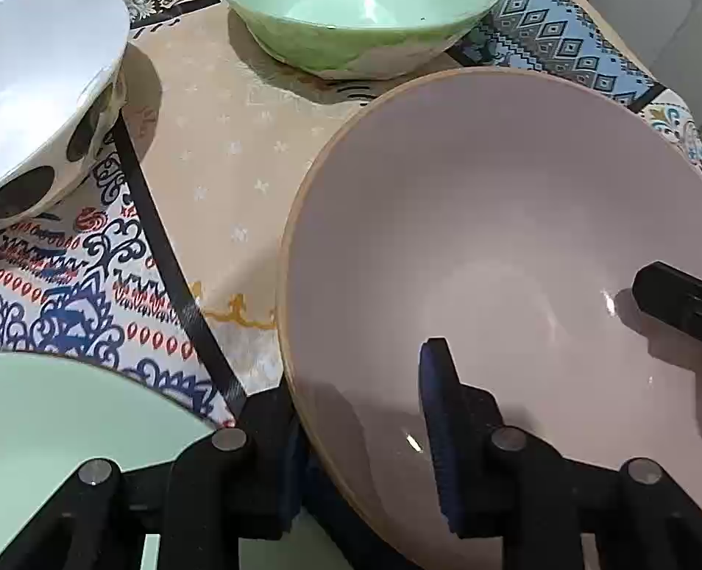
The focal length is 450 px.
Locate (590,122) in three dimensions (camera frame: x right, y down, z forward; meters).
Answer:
(0.085, -0.056, 0.137)

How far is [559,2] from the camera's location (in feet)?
0.673

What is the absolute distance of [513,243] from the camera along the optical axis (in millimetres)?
157

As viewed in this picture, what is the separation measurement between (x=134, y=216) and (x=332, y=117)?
0.089 meters

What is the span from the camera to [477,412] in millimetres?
87

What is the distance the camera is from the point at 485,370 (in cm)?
14.5

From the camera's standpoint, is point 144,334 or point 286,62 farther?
point 286,62

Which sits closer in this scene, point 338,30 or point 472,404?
point 472,404

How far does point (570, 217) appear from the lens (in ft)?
0.502

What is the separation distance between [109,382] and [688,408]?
180 millimetres

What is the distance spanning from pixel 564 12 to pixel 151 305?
25.6 centimetres

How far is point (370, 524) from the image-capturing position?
8.1 cm

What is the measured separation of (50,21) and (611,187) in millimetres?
261

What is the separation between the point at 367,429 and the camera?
0.104 meters

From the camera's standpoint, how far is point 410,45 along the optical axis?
157 millimetres

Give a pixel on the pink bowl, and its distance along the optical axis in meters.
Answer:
(518, 279), 0.156 meters

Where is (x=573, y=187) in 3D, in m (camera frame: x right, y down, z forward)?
(0.082, -0.034, 0.149)

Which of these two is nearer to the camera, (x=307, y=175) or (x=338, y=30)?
(x=307, y=175)
